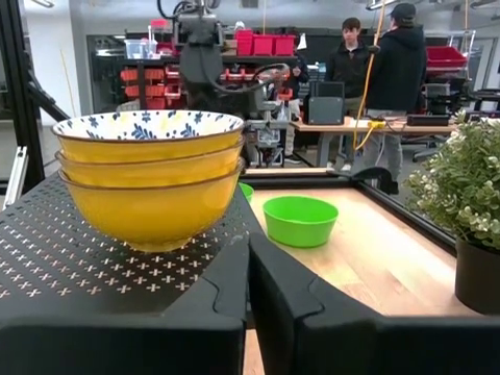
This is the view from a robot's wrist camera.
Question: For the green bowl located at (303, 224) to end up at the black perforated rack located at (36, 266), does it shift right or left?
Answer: left

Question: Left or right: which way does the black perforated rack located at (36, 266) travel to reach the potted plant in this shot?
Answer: right

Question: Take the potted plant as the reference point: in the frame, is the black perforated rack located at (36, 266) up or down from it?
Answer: down

